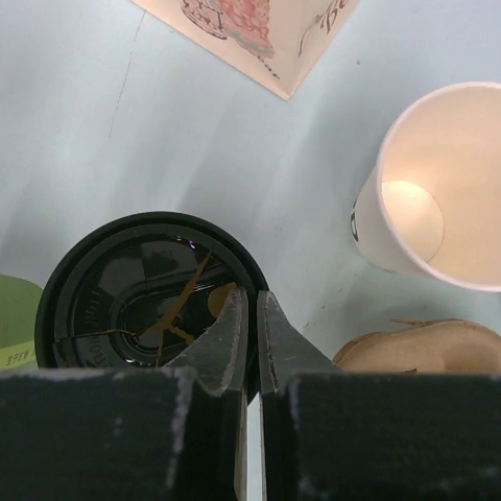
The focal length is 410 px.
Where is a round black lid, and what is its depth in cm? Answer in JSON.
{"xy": [144, 284], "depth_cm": 15.6}
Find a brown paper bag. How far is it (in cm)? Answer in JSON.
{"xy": [271, 39], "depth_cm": 22.8}
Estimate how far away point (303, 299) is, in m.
0.265
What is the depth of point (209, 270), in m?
0.157
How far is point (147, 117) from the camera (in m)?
0.279
